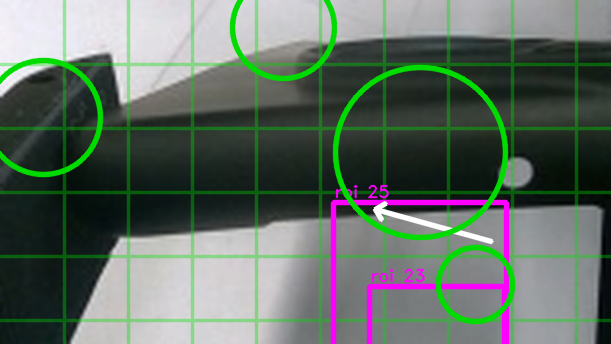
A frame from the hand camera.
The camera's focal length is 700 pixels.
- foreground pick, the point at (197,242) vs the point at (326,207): point at (326,207)
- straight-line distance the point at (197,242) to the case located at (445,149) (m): 0.190
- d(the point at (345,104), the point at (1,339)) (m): 0.045
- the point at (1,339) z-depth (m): 0.077
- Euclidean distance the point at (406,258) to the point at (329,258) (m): 0.031
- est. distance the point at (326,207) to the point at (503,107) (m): 0.023
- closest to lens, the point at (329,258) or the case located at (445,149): case located at (445,149)
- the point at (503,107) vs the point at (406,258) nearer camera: point at (503,107)
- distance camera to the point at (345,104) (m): 0.080
